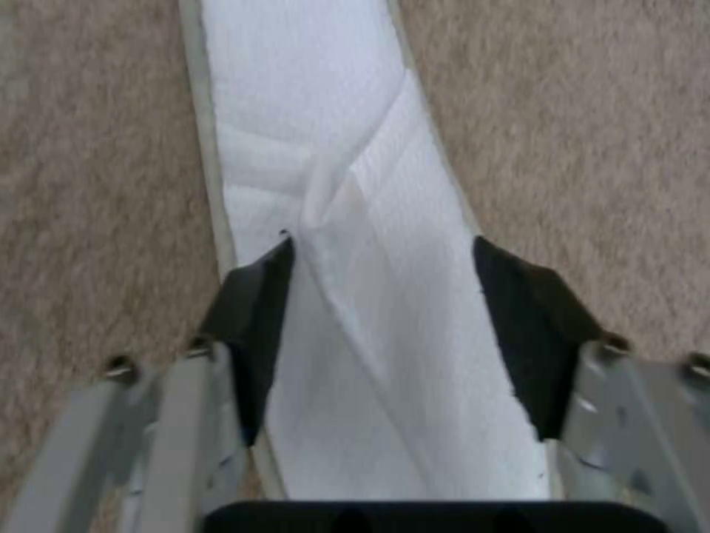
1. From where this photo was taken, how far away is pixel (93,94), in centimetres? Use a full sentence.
The estimated depth of pixel (93,94) from the camera is 12.6 cm.
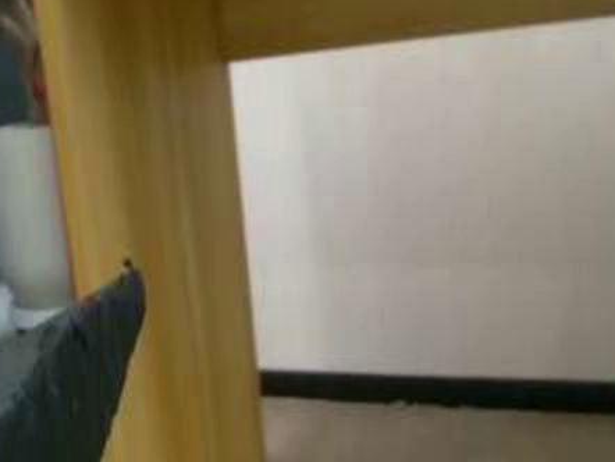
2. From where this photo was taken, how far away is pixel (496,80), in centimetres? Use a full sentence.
The estimated depth of pixel (496,80) from the camera is 124.2 cm.
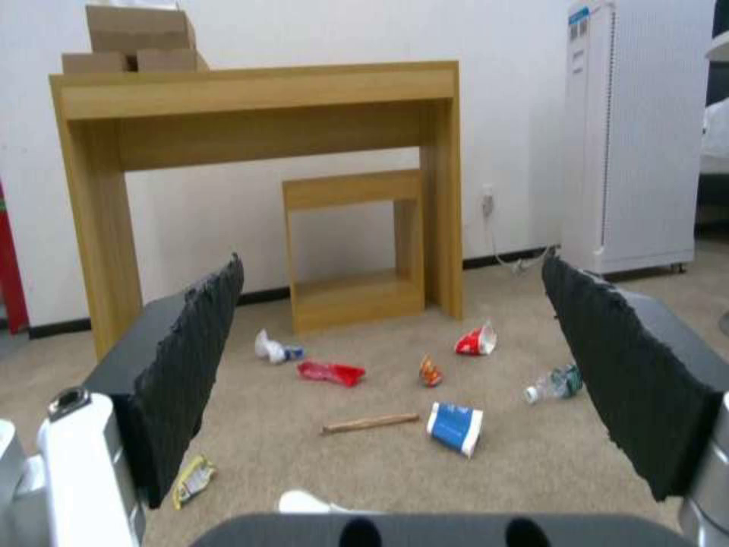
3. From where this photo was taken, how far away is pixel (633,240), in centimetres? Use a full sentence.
The estimated depth of pixel (633,240) from the camera is 174.7 cm.
